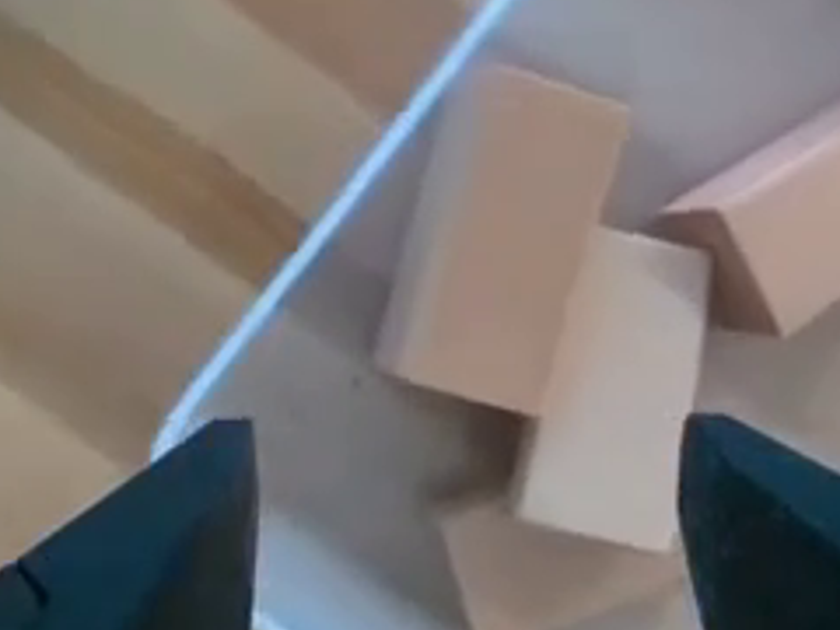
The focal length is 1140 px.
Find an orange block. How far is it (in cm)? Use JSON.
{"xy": [600, 463], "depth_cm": 21.4}
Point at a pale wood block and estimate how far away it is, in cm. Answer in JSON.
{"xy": [530, 141], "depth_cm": 20.9}
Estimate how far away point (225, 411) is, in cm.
23.3
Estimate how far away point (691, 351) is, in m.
0.223
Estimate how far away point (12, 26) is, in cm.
22.3
